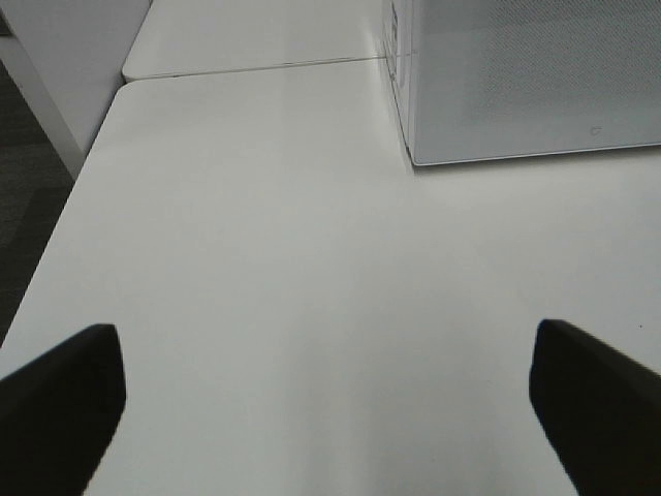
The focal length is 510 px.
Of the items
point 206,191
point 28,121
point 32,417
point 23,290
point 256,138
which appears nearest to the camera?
point 32,417

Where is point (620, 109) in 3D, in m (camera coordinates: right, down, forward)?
(0.269, -0.108, 0.475)

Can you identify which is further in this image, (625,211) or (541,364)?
(625,211)

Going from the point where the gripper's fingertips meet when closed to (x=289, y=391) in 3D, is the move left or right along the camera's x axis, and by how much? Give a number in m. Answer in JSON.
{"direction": "left", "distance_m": 0.029}

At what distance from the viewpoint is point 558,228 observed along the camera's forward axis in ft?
1.514

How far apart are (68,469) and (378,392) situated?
0.975 ft

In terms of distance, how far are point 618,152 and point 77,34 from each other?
62.0 centimetres

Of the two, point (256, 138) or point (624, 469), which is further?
point (256, 138)

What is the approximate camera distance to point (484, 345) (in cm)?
39.0

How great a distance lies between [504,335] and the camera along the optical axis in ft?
1.295

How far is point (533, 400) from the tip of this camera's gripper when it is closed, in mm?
50

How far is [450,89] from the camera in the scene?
0.453 meters

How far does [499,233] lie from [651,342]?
0.142 meters

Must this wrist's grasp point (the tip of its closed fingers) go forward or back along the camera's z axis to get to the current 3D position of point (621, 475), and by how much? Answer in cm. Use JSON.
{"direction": "back", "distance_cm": 3.1}

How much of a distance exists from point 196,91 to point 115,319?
1.145ft

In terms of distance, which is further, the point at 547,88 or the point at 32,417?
the point at 547,88

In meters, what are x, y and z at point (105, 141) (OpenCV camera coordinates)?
(-0.267, -0.101, 0.615)

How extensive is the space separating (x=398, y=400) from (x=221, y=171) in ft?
1.033

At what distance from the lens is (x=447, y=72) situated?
440 millimetres

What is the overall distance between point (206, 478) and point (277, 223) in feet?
0.762

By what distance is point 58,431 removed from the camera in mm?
93

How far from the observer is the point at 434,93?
455 millimetres

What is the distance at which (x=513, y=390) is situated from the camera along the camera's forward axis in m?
0.365

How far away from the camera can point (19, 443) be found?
0.269 feet

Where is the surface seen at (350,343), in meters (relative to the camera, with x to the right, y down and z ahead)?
(0.017, 0.093, 0.401)

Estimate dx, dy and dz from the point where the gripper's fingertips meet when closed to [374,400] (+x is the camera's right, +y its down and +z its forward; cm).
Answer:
(3.3, 9.4, 24.7)

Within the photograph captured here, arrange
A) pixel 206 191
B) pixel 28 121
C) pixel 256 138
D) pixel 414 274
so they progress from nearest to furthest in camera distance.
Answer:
1. pixel 414 274
2. pixel 206 191
3. pixel 256 138
4. pixel 28 121
